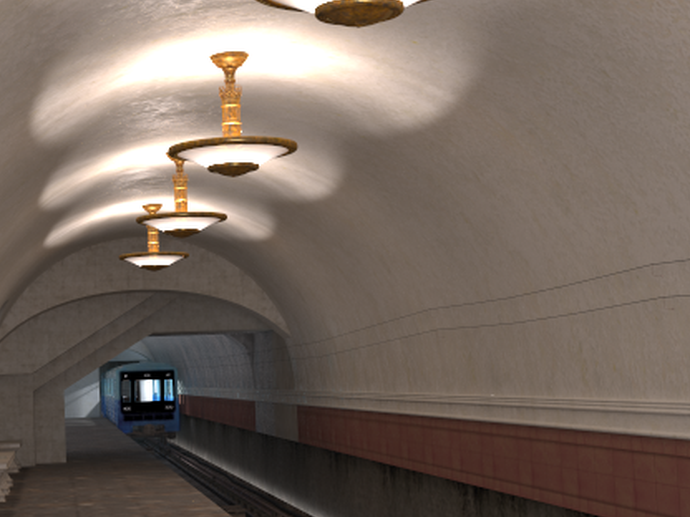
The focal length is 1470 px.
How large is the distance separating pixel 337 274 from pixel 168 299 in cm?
807

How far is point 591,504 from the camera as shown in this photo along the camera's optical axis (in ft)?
40.2

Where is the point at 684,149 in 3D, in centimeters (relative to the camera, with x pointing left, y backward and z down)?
(-201, -918, -65)

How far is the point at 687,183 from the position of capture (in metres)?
9.40

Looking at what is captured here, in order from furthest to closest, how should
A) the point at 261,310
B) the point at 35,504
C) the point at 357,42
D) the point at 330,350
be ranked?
the point at 261,310, the point at 330,350, the point at 35,504, the point at 357,42

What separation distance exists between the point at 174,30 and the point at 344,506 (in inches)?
550

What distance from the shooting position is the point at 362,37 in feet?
35.0

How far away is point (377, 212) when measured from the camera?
15887 millimetres

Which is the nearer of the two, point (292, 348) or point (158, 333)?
point (292, 348)

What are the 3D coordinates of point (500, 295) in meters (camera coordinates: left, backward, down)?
(-1.41, -13.91, 0.35)

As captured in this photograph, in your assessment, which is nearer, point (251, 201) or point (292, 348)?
point (251, 201)

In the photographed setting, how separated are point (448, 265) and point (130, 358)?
50.4 meters

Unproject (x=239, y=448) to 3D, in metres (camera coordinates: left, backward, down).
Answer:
(2.59, -36.17, 4.68)

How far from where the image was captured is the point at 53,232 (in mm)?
20021

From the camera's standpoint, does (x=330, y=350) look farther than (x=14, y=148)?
Yes

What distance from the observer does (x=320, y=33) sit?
35.3 feet

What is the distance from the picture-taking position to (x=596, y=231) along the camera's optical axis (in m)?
11.1

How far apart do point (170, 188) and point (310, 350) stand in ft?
20.0

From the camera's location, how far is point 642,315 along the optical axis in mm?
10900

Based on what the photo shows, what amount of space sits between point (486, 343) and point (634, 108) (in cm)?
572

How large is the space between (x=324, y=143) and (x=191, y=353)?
30934 millimetres

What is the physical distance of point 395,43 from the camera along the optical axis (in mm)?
10627

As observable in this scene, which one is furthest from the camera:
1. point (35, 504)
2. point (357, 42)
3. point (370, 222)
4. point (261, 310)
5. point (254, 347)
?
point (254, 347)
